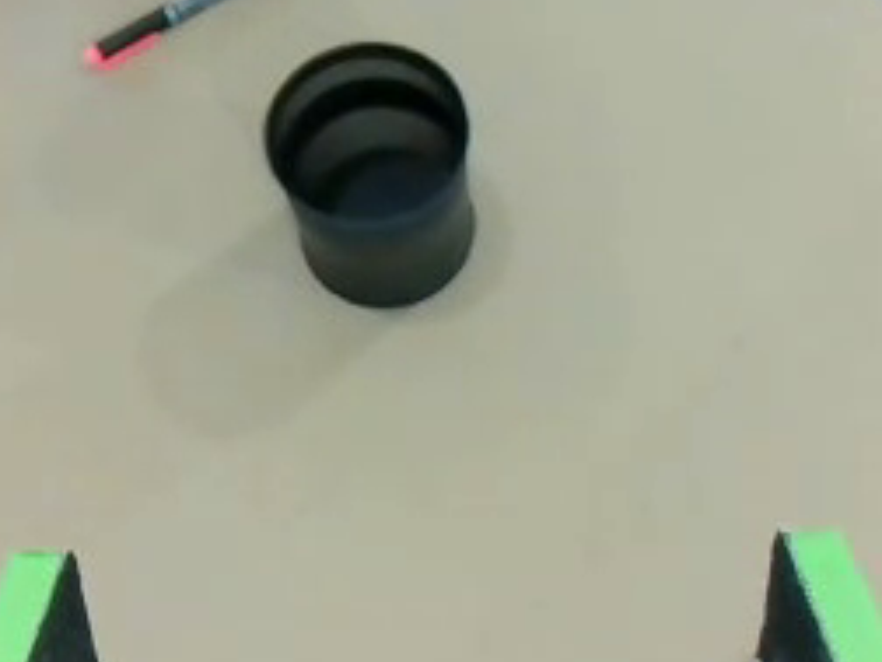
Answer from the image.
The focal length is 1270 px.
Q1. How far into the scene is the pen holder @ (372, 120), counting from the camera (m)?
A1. 0.556 m.

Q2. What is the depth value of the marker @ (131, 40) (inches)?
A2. 25.2 in.

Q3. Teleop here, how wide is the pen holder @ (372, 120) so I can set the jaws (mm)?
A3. 79 mm.

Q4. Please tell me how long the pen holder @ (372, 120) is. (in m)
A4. 0.117 m.

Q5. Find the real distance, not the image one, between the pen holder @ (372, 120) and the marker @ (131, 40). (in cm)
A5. 16.0 cm.

